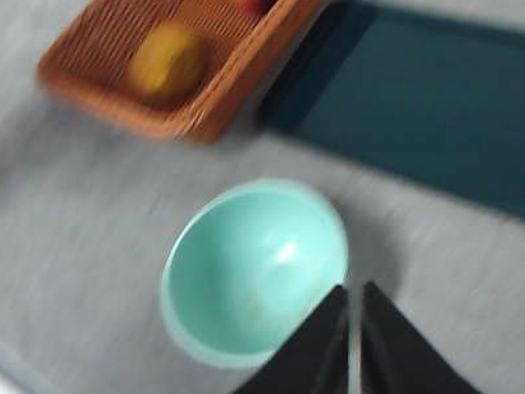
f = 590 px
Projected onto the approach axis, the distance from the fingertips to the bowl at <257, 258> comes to 269 mm.
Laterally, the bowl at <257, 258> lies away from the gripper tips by 68 mm left.
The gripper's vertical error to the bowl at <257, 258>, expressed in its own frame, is 148 mm down.
